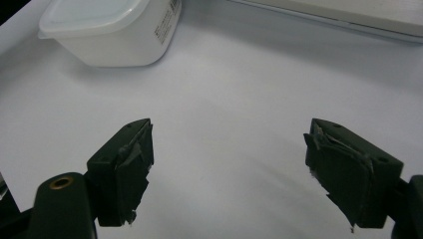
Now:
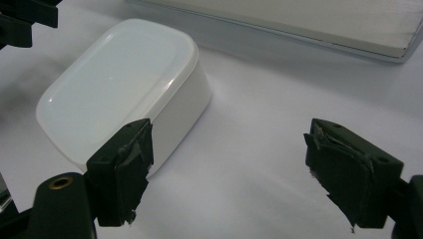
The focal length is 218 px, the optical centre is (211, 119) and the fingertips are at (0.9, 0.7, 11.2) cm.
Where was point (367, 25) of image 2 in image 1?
[389, 1]
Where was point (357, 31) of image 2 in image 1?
[377, 8]
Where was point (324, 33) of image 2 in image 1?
[340, 11]
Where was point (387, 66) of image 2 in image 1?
[410, 46]
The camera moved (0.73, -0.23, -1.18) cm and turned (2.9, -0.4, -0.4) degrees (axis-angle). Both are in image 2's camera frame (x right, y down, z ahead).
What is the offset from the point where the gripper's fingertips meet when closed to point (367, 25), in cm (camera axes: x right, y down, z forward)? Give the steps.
Same point in image 1: (389, 1)
Lens distortion: small
Without the rotation = (389, 1) rotated by (-2.9, 0.4, 0.4) degrees = (388, 15)
Disparity in x = 388 - 367 = 21 px
Pixels from centre = 388 - 211 = 177 px
Depth = (focal length * move right - pixels from centre * move ahead) / disparity = (218 * 0.73 - 177 * (-1.18)) / 21 = (159.14 - (-208.86)) / 21 = 368 / 21 = 17.5 cm
Right of the camera ≈ 12.7 cm
Down from the camera ≈ -7.7 cm
From the fingertips = (right, down, depth) - fingertips = (12.7, -7.7, 17.5) - (0.9, 0.7, 11.2) = (11.8, -8.4, 6.3) cm
Between the fingers? no
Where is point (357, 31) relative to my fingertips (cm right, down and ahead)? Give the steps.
Same point in image 1: (377, 8)
Lens distortion: small
Without the rotation = (377, 8) rotated by (-2.9, 0.4, 0.4) degrees = (376, 22)
Disparity in x = 376 - 357 = 19 px
Pixels from centre = 376 - 211 = 165 px
Depth = (focal length * move right - pixels from centre * move ahead) / disparity = (218 * 0.73 - 165 * (-1.18)) / 19 = (159.14 - (-194.7)) / 19 = 353.84 / 19 = 18.6 cm
Right of the camera ≈ 12.7 cm
Down from the camera ≈ -7.6 cm
From the fingertips = (right, down, depth) - fingertips = (12.7, -7.6, 18.6) - (0.9, 0.7, 11.2) = (11.8, -8.3, 7.4) cm
Between the fingers? no
